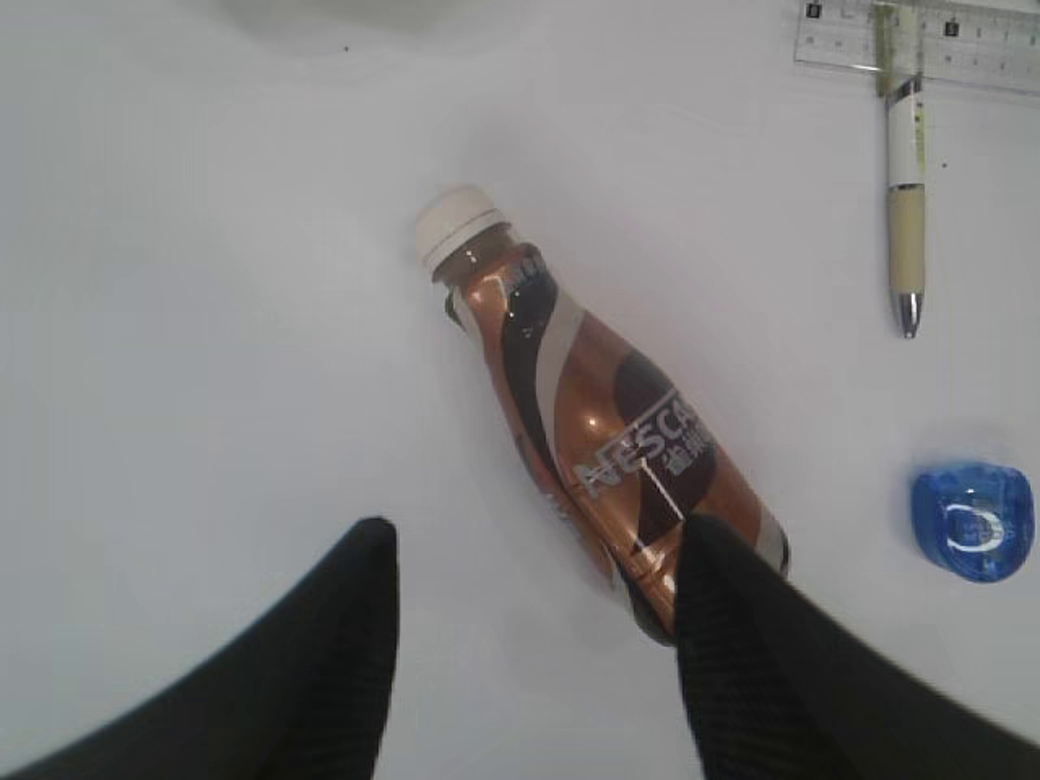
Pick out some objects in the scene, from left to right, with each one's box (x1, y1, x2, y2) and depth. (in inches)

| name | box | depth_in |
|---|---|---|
| brown coffee bottle | [418, 187, 788, 642] | 9.6 |
| clear plastic ruler | [795, 0, 1040, 96] | 11.4 |
| white and beige pen | [876, 3, 925, 338] | 11.4 |
| blue plastic bottle cap | [912, 463, 1035, 582] | 11.0 |

